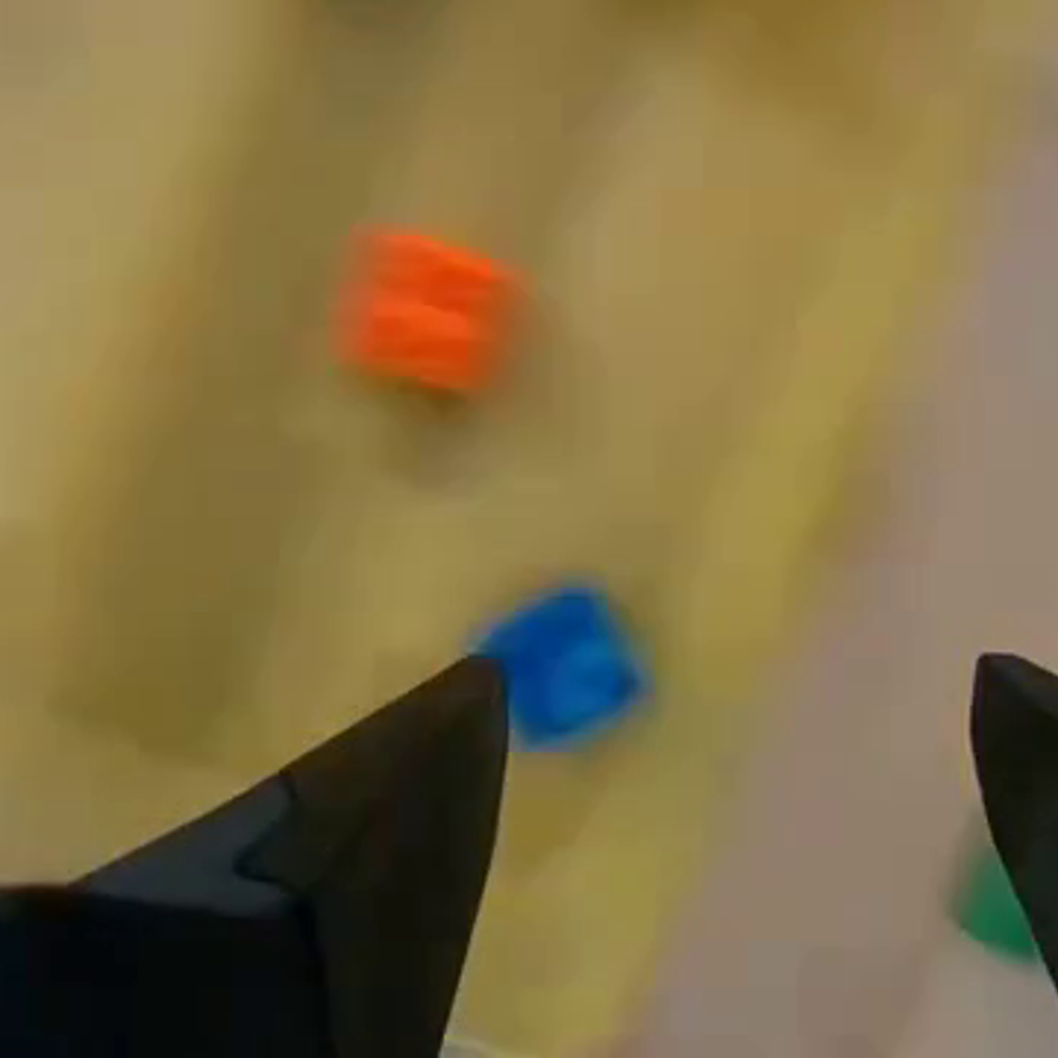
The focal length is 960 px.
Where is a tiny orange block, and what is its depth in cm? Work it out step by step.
Pixel: (424, 318)
Edges: (358, 293), (497, 331)
Apparent size = sqrt((497 - 358)^2 + (331 - 293)^2) = 144 px
True size ≈ 3.3 cm
Distance from the camera = focal length * true size / apparent size = 960 * 3.3 / 144 = 22.0 cm
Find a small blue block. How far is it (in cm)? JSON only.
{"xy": [559, 645], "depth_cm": 22.7}
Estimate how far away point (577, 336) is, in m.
0.247
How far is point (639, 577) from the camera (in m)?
0.253
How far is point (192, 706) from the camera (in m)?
0.235
